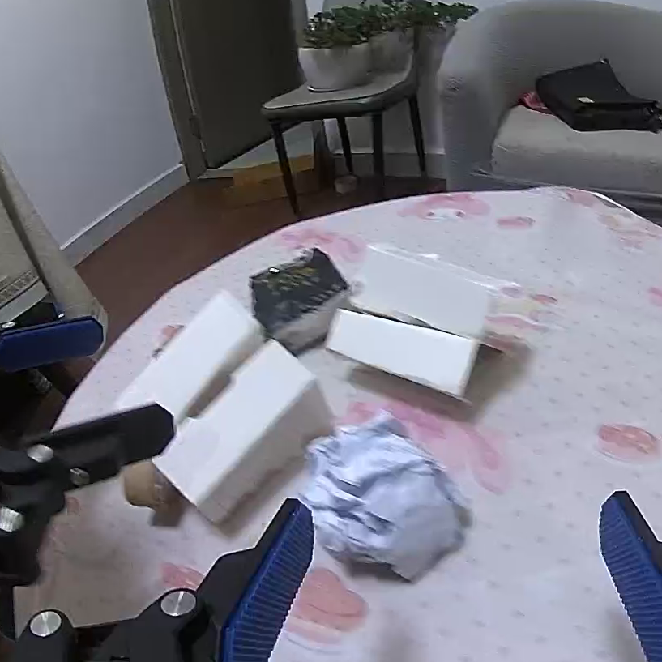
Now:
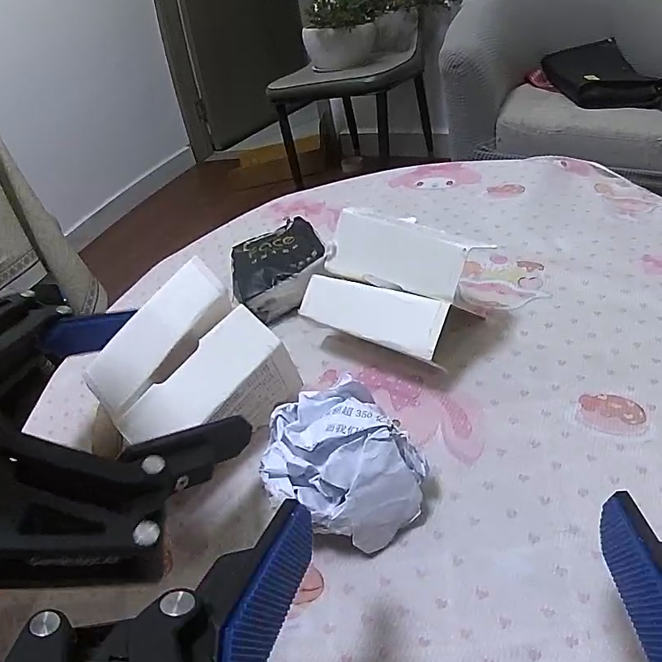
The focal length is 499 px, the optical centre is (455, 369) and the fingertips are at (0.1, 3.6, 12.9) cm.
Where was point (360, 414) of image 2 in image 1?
[400, 449]
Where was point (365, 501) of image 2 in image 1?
[407, 531]
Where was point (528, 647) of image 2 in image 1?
out of view
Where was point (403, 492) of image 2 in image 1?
[443, 522]
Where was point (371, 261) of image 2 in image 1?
[398, 298]
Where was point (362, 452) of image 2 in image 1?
[403, 486]
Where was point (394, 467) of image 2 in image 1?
[434, 499]
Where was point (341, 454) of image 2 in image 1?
[384, 488]
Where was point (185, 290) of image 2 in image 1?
[217, 324]
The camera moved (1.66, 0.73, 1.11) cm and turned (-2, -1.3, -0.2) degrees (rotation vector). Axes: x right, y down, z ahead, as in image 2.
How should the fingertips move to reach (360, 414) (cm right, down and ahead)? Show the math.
Match in image 1: (400, 449)
Lens distortion: small
Without the rotation = (400, 449) rotated by (2, 1.3, 0.2) degrees = (411, 431)
Disparity in x = 411 - 360 = 51 px
Pixels from centre = 411 - 455 = -44 px
Depth = (focal length * move right - pixels from centre * move ahead) / disparity = (499 * 1.66 - (-44) * 1.11) / 51 = (828.34 - (-48.84)) / 51 = 877.18 / 51 = 17.2 cm
Right of the camera = (x - centre x) * depth / focal length = (360 - 455) * 17.2 / 499 = -3.3 cm
Down from the camera = (y - centre y) * depth / focal length = (414 - 369) * 17.2 / 499 = 1.6 cm
From the fingertips = (right, down, depth) - fingertips = (-3.3, 1.6, 17.2) - (0.1, 3.6, 12.9) = (-3.4, -2.0, 4.3) cm
If I closed now, would that point be between the fingertips? no
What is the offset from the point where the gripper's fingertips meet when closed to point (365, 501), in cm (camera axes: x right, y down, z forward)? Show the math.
Match in image 1: (407, 531)
Lens distortion: small
Without the rotation = (407, 531) rotated by (2, 1.3, 0.2) degrees = (418, 512)
Disparity in x = 418 - 365 = 53 px
Pixels from centre = 418 - 455 = -37 px
Depth = (focal length * move right - pixels from centre * move ahead) / disparity = (499 * 1.66 - (-37) * 1.11) / 53 = (828.34 - (-41.07)) / 53 = 869.41 / 53 = 16.4 cm
Right of the camera ≈ -3.1 cm
Down from the camera ≈ 4.5 cm
From the fingertips = (right, down, depth) - fingertips = (-3.1, 4.5, 16.4) - (0.1, 3.6, 12.9) = (-3.2, 0.9, 3.5) cm
If I closed now, would that point be between the fingertips? no
